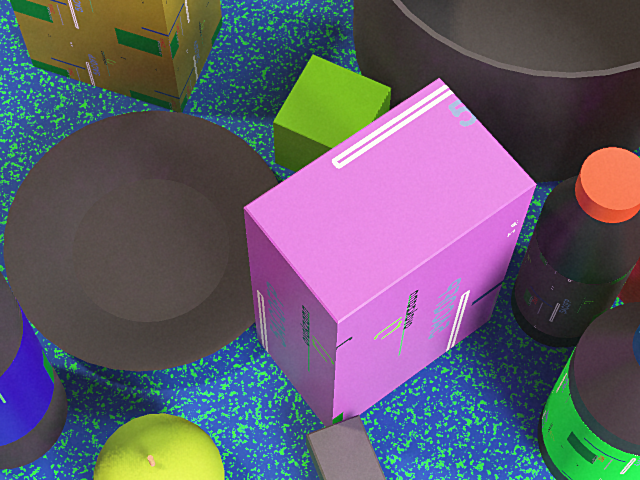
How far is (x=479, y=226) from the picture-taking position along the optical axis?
546 mm

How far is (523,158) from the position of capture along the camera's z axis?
2.304 ft

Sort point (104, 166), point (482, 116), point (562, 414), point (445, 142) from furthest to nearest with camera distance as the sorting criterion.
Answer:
point (104, 166), point (482, 116), point (562, 414), point (445, 142)

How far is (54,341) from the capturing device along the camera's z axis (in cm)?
66.6

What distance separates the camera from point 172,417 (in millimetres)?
627

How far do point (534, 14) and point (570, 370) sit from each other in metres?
0.264

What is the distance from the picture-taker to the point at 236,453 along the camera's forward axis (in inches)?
26.16

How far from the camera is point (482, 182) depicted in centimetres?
55.0

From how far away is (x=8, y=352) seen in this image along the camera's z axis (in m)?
0.554

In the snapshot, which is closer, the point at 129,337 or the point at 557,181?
the point at 129,337

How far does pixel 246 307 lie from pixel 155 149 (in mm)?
108

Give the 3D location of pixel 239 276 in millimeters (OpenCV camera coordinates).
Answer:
(-42, 19, 695)

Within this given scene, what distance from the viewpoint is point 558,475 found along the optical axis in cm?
65.3

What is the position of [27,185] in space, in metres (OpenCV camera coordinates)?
(-0.155, -0.029, 0.702)

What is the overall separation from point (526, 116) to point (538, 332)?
11.1 cm

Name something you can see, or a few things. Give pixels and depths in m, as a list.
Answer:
- cube [325, 112]: 0.693 m
- box [384, 251]: 0.537 m

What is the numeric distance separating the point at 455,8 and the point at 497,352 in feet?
0.691

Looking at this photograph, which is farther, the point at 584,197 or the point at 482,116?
the point at 482,116
